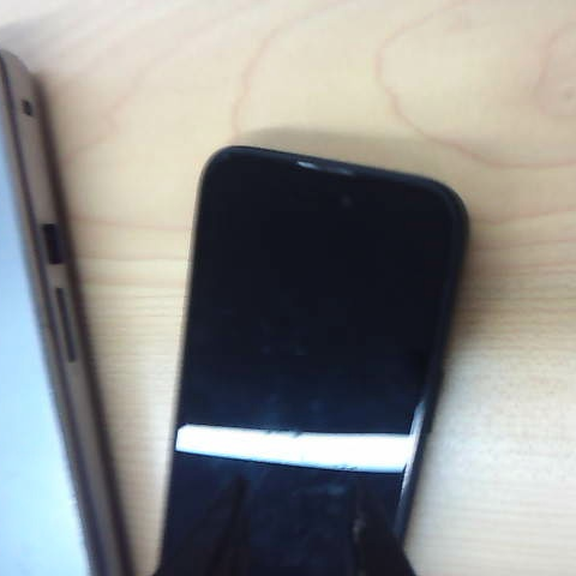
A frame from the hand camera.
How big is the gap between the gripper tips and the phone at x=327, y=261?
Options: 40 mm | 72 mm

72 mm

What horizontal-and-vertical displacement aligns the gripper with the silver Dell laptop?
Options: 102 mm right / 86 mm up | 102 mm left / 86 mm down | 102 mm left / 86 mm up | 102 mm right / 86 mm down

102 mm left / 86 mm down

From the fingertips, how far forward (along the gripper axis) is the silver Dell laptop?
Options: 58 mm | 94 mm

58 mm

